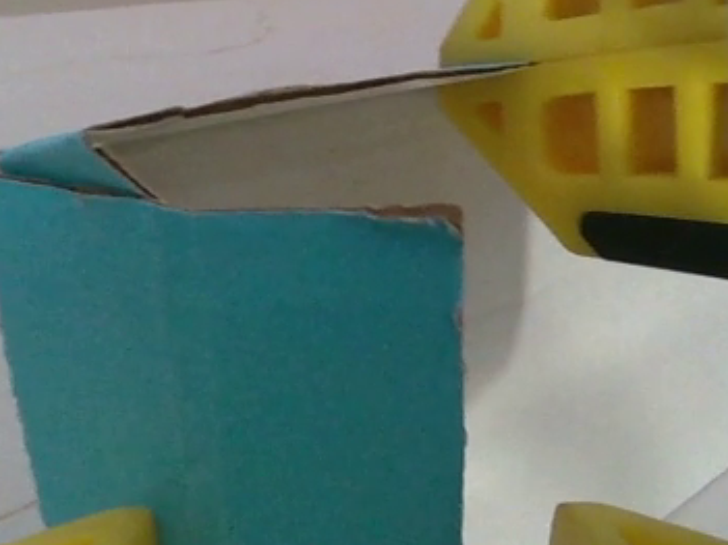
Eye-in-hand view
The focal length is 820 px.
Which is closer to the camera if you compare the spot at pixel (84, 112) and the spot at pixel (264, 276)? the spot at pixel (264, 276)
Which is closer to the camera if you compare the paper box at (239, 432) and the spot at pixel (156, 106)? the paper box at (239, 432)
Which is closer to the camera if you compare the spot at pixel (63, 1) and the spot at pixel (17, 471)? the spot at pixel (17, 471)
